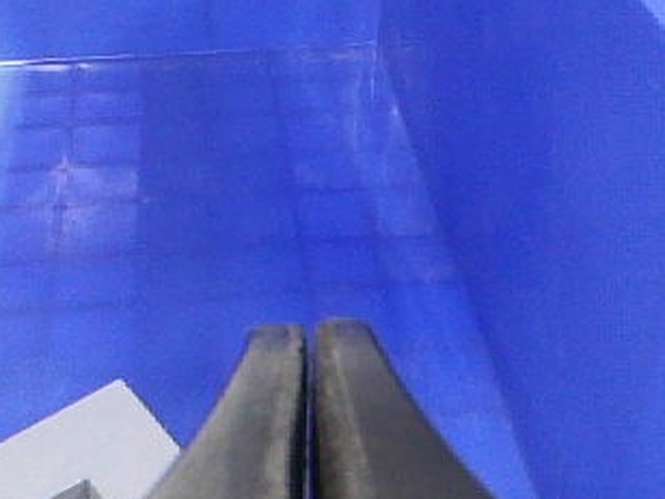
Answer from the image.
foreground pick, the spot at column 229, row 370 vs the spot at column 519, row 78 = spot at column 519, row 78
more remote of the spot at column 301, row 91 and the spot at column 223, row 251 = spot at column 301, row 91
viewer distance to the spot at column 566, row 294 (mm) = 291
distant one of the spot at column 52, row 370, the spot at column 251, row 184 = spot at column 251, row 184
